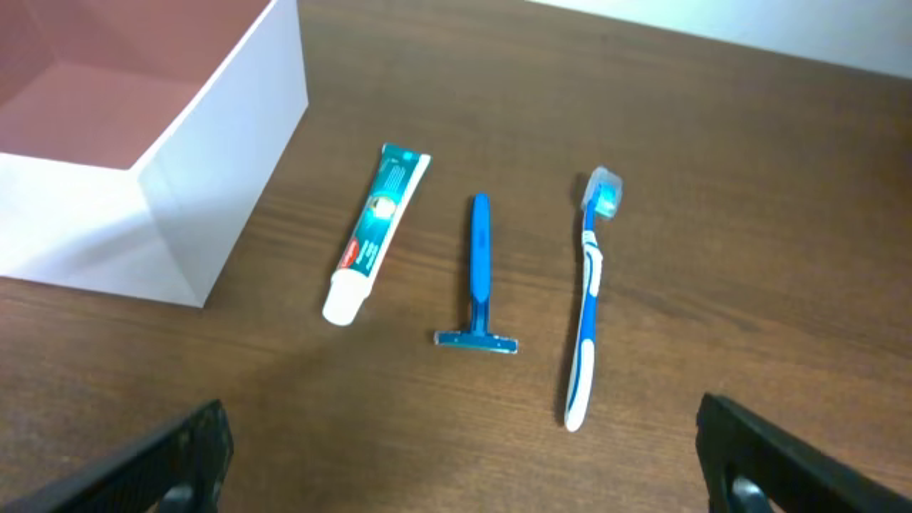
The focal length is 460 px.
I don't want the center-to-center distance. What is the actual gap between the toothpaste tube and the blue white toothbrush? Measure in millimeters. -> 108 mm
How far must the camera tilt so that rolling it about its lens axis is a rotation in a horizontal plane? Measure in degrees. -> 39°
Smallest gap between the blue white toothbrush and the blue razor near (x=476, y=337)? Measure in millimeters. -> 28 mm
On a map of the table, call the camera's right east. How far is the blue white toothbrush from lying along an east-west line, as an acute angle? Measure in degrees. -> 71°
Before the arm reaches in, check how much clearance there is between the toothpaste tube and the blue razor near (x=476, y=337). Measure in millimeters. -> 39 mm
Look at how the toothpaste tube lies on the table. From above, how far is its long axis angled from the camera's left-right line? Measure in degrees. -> 82°
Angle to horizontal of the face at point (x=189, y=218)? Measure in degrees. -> 88°
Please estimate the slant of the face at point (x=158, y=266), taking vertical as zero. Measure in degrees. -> 1°
